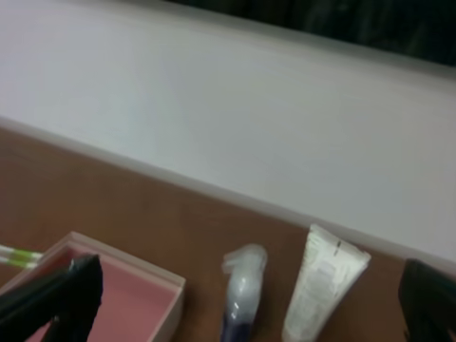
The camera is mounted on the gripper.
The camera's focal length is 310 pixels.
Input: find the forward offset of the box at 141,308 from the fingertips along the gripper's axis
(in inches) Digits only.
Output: 10.4
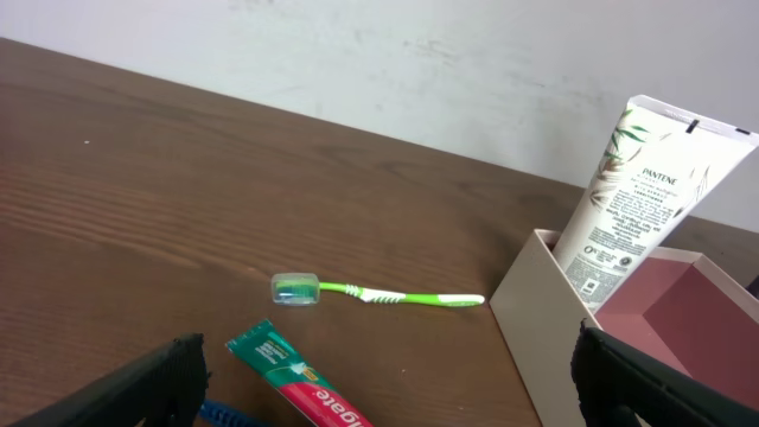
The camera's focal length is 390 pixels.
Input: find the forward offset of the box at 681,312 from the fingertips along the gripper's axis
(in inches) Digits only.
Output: 8.5
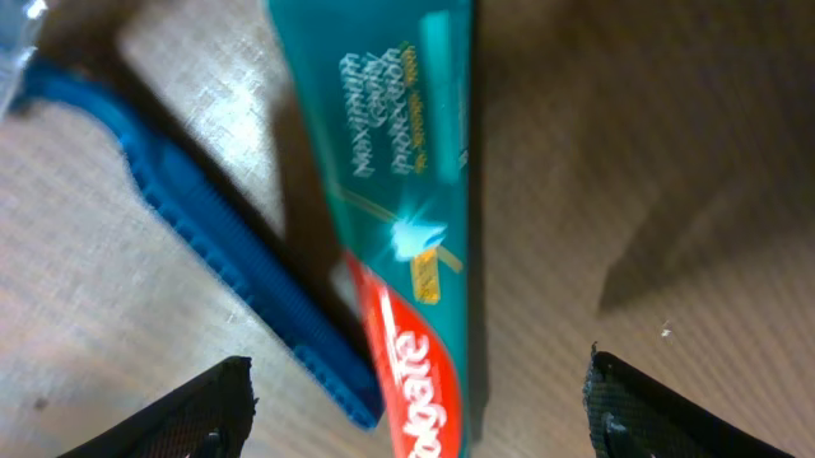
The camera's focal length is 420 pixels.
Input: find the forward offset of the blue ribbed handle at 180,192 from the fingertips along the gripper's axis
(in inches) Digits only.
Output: 0.3
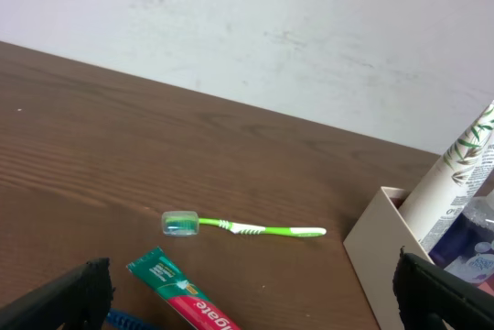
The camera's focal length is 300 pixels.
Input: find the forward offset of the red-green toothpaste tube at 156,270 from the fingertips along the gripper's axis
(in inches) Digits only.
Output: 4.7
